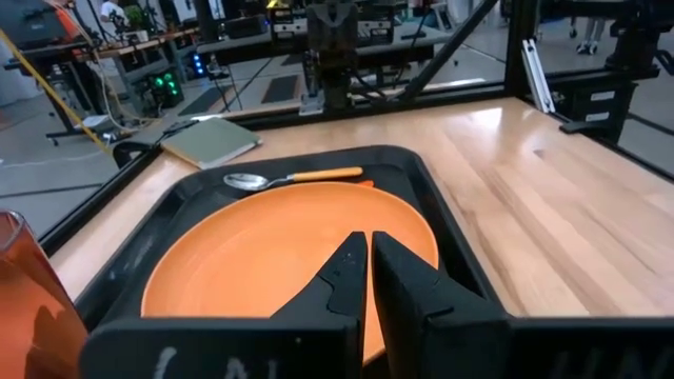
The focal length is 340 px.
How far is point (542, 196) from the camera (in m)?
0.373
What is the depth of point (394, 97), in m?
0.688
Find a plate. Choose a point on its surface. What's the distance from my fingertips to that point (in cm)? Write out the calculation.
Where the fingertips would meet: pixel (371, 252), depth ≈ 11.0 cm
Plate: pixel (263, 253), depth ≈ 34.7 cm
Ahead = object depth - fingertip depth = 34.7 - 11.0 = 23.7 cm
Right of the fingertips ≈ -8.7 cm
Down from the fingertips ≈ 4.3 cm
Distance = √(ahead² + right² + down²) = √(23.7² + (-8.7)² + 4.3²) = 25.6 cm
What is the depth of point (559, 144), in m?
0.473
